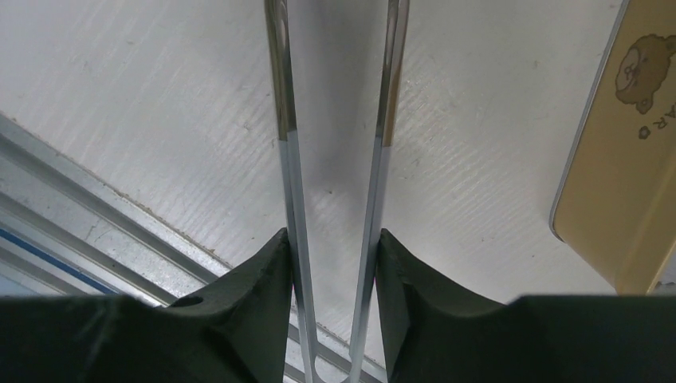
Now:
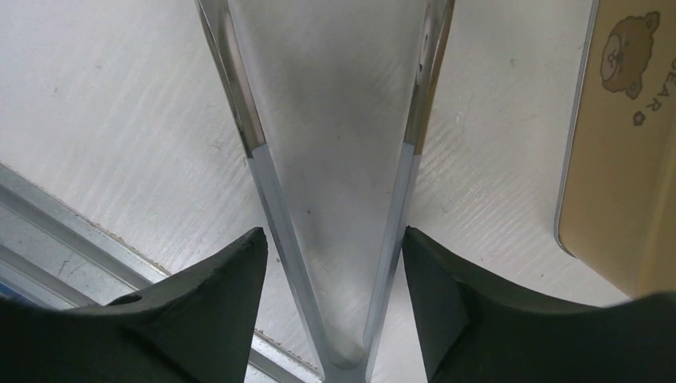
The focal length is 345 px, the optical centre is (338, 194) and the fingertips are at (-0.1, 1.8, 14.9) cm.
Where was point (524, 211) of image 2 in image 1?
[525, 201]
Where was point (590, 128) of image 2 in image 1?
[597, 132]
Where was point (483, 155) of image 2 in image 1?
[496, 148]
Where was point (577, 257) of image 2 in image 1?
[566, 242]
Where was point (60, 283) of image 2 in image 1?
[87, 247]
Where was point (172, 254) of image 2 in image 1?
[198, 225]
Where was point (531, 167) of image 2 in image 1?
[537, 162]
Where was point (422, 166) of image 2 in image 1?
[438, 155]
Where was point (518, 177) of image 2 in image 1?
[525, 170]
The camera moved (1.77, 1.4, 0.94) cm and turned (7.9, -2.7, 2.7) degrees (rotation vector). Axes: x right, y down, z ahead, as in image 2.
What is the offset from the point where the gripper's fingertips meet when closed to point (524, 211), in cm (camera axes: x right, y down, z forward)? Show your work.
Same point in image 1: (525, 201)
Lens distortion: small
Without the rotation = (525, 201) rotated by (-7.9, 2.7, -2.7) degrees = (550, 240)
Parallax in y = 240 - 211 = 29 px
Pixels from centre = 240 - 194 = 46 px
Depth = (focal length * move down - pixels from centre * move ahead) / parallax = (345 * 1.4 - 46 * 0.94) / 29 = (483 - 43.24) / 29 = 439.76 / 29 = 15.2 cm
Right of the camera = (x - centre x) * depth / focal length = (524 - 338) * 15.2 / 345 = 8.2 cm
Down from the camera = (y - centre y) * depth / focal length = (211 - 194) * 15.2 / 345 = 0.7 cm
Offset = (right, down, depth) - fingertips = (8.2, 0.7, 15.2) - (-0.1, 1.8, 14.9) = (8.3, -1.1, 0.3) cm
Would the fingertips close on that exact spot? no
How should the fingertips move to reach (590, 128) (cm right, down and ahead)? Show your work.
Same point in image 1: (597, 132)
Lens distortion: small
Without the rotation = (597, 132) rotated by (-7.9, 2.7, -2.7) degrees = (616, 166)
Parallax in y = 166 - 128 = 38 px
Pixels from centre = 166 - 194 = -28 px
Depth = (focal length * move down - pixels from centre * move ahead) / parallax = (345 * 1.4 - (-28) * 0.94) / 38 = (483 - (-26.32)) / 38 = 509.32 / 38 = 13.4 cm
Right of the camera = (x - centre x) * depth / focal length = (590 - 338) * 13.4 / 345 = 9.8 cm
Down from the camera = (y - centre y) * depth / focal length = (128 - 194) * 13.4 / 345 = -2.6 cm
Offset = (right, down, depth) - fingertips = (9.8, -2.6, 13.4) - (-0.1, 1.8, 14.9) = (9.9, -4.4, -1.5) cm
Would the fingertips close on that exact spot? no
